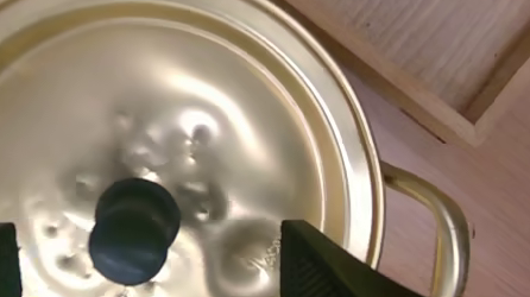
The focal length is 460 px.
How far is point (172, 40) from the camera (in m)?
0.159
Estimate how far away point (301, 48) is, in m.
0.158
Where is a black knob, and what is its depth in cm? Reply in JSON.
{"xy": [133, 229], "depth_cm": 13.0}
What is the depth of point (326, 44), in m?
0.218
